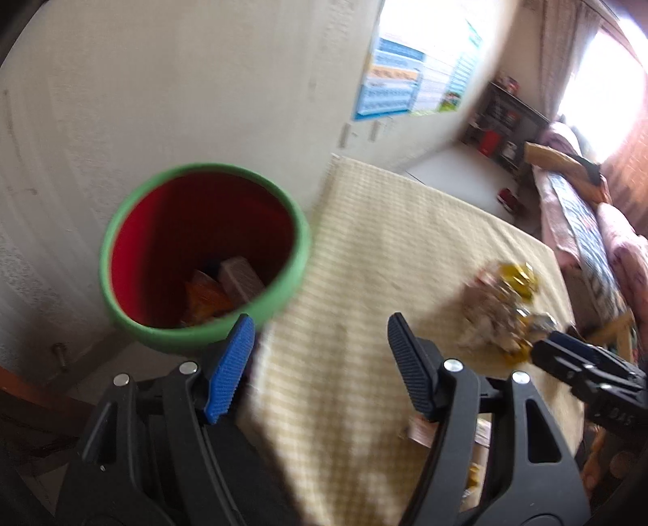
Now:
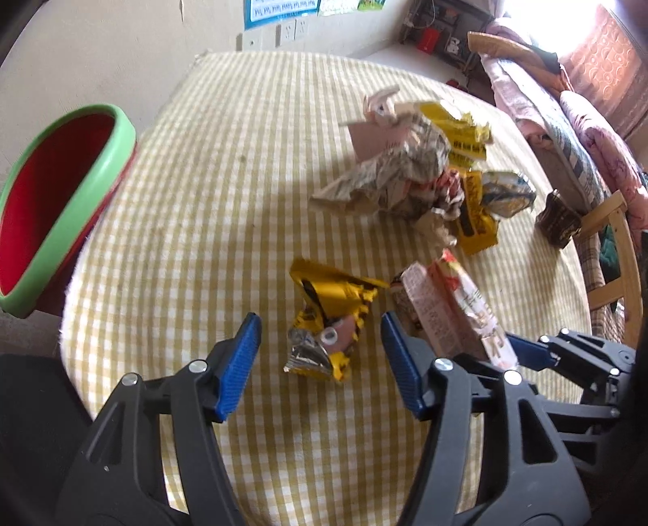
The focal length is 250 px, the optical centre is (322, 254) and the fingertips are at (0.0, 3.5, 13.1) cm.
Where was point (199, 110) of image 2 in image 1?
[357, 227]
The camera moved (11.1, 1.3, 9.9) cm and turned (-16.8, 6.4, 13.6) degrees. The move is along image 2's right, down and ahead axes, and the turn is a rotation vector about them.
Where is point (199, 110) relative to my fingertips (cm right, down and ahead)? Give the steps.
In image 1: (357, 227)
Lens distortion: too large to triangulate
Depth by eye ≈ 19.5 cm
Right of the camera ≈ -12.1 cm
Down from the camera ≈ -14.2 cm
From the fingertips = (right, down, depth) - fingertips = (-12.1, -14.2, 19.5) - (0.0, 3.5, 13.1) = (-12.1, -17.7, 6.4) cm
Would the fingertips close on that exact spot? no
